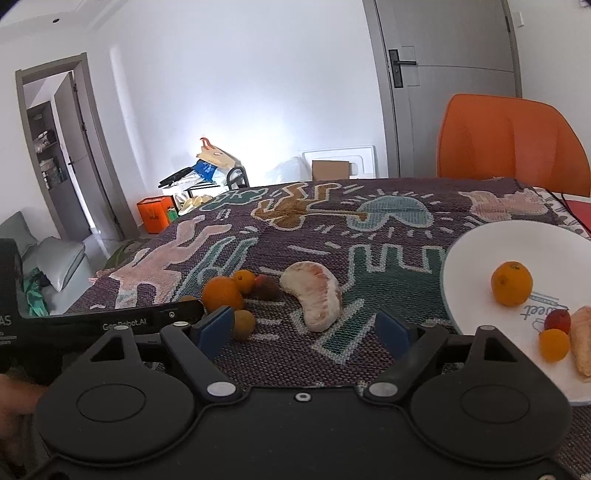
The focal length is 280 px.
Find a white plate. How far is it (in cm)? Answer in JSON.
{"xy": [480, 258], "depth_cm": 21.0}
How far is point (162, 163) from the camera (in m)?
2.177
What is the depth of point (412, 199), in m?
0.363
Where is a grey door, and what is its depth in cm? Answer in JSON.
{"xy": [443, 73], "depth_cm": 118.6}
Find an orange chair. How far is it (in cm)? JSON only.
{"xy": [513, 140], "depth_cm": 54.1}
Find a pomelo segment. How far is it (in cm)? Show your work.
Location: (317, 295)
Edge pixels: (300, 303), (336, 279)
Span in pixels = √((336 - 300)² + (303 - 279)²) = 43 px
Real span ≈ 3.8 cm
Distance = focal length × real span / span in pixels = 280 × 3.8 / 43 = 24.7 cm
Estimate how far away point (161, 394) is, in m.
0.049
